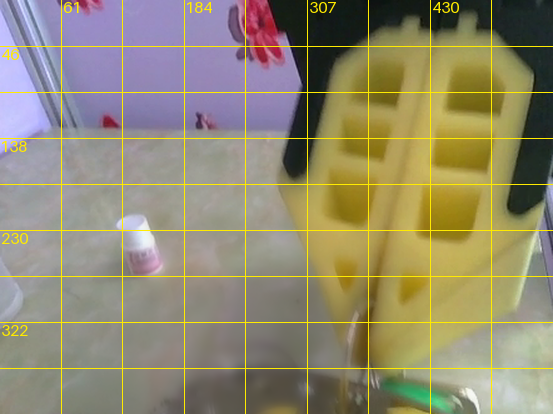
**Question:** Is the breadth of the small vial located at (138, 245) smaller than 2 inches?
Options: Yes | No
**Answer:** Yes

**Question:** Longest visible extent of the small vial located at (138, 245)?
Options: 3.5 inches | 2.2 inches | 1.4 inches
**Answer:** 2.2 inches

